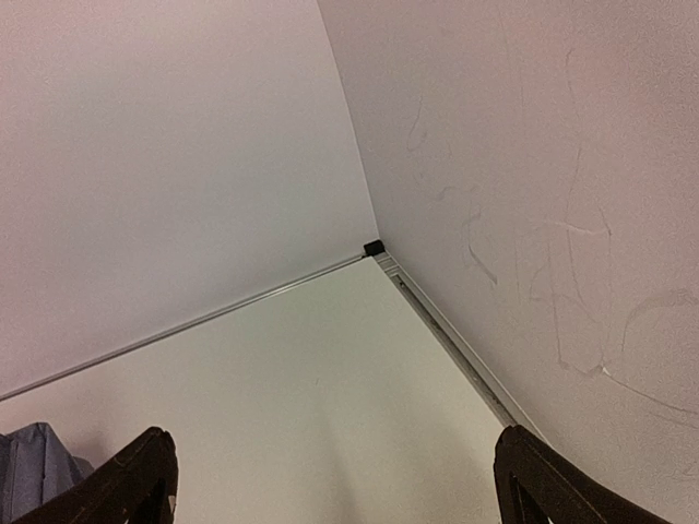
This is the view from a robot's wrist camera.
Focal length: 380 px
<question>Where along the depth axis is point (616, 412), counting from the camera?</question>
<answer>17.8 centimeters</answer>
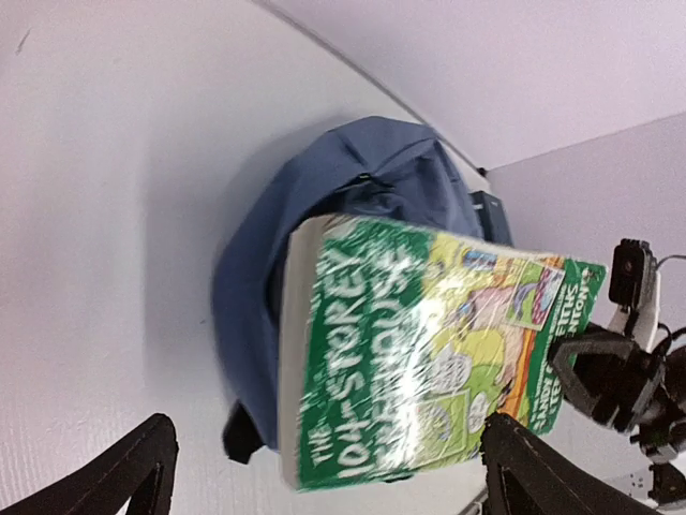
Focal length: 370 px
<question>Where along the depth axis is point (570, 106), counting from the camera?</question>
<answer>62.9 centimeters</answer>
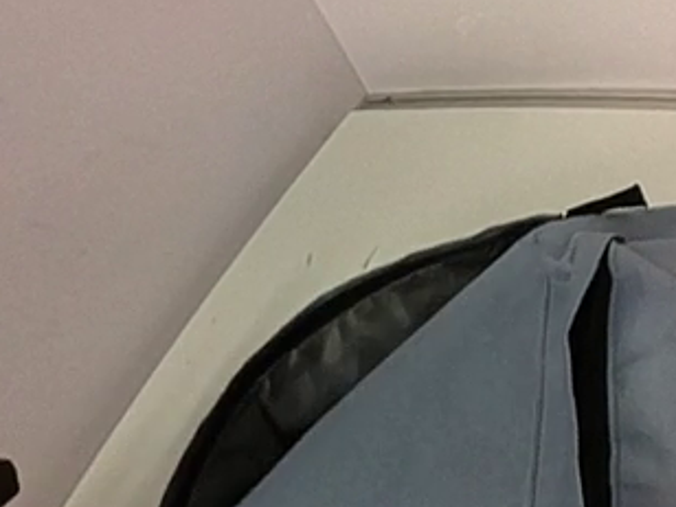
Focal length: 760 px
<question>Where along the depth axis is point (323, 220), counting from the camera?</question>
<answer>66.9 centimeters</answer>
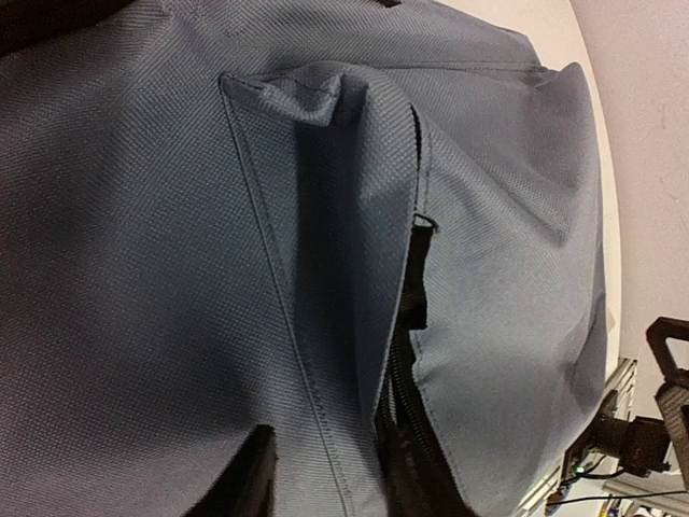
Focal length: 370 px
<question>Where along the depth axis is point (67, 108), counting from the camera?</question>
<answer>7.3 centimeters</answer>
